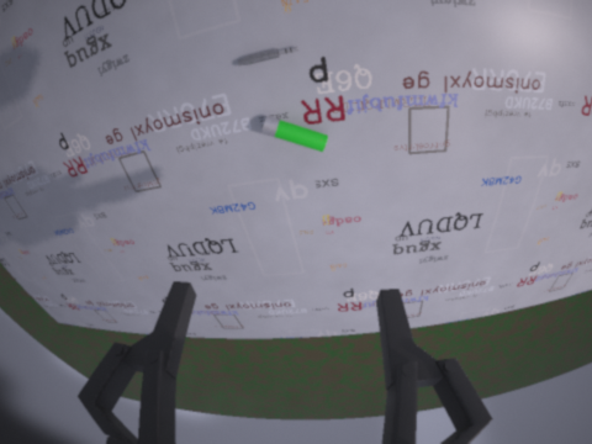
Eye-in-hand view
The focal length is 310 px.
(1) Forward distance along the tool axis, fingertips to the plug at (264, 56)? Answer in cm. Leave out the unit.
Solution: 15.0
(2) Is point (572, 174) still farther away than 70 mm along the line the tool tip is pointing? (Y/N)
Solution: Y
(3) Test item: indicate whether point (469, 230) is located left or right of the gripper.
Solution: right
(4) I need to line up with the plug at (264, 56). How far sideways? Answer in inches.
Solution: left: 0.9
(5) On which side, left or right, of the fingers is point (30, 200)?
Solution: left
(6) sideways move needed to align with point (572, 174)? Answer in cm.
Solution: right: 28.9
